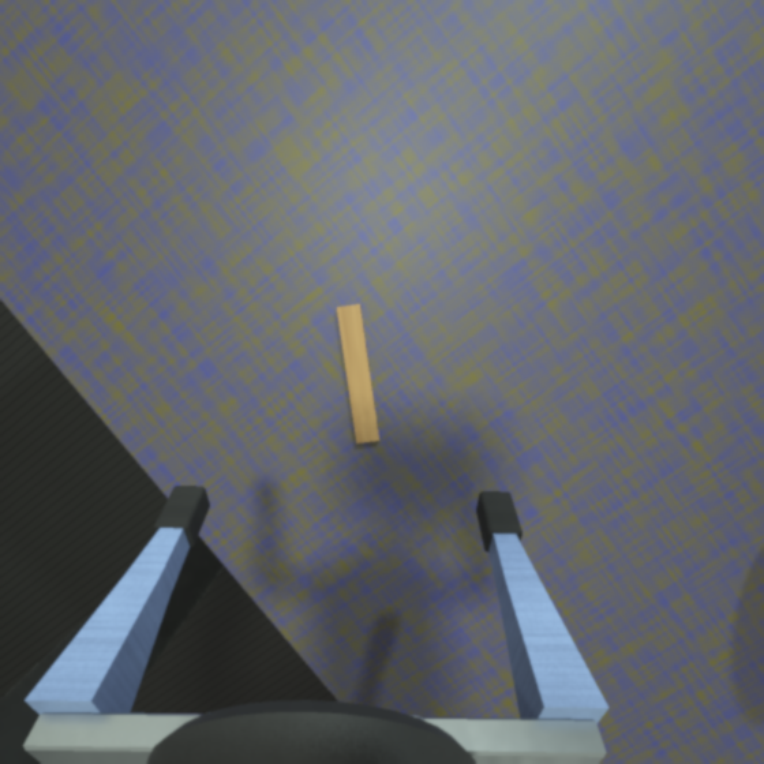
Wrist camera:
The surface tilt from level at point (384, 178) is 0°.
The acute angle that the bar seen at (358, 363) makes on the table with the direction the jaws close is 81°.
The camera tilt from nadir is 8°.
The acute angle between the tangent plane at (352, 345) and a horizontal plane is 0°.
